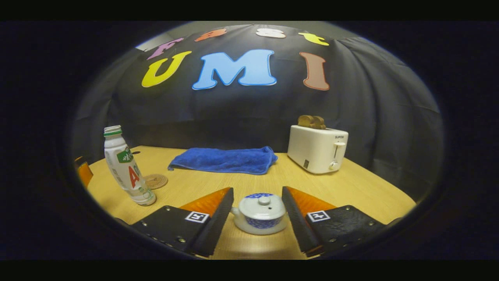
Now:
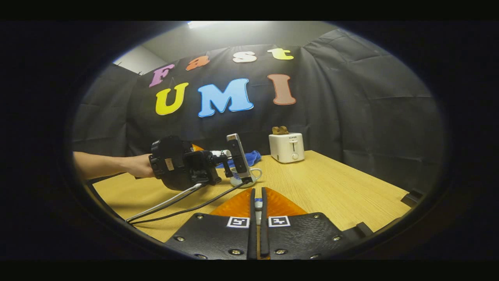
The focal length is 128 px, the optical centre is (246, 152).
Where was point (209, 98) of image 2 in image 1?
[213, 67]
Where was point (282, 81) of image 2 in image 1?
[316, 62]
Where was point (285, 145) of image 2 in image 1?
[325, 147]
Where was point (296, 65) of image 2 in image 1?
[331, 52]
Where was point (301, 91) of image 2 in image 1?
[335, 78]
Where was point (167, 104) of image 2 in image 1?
[157, 74]
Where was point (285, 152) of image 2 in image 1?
[324, 157]
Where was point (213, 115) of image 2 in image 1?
[214, 88]
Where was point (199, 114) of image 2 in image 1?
[194, 86]
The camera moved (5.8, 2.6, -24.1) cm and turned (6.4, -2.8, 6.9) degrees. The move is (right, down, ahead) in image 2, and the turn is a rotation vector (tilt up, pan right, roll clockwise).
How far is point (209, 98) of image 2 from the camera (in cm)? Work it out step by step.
Same point in image 1: (213, 67)
Lens distortion: too large to triangulate
Depth ≈ 73.6 cm
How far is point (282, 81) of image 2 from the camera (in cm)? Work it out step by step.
Same point in image 1: (316, 62)
Lens distortion: too large to triangulate
Depth ≈ 66.4 cm
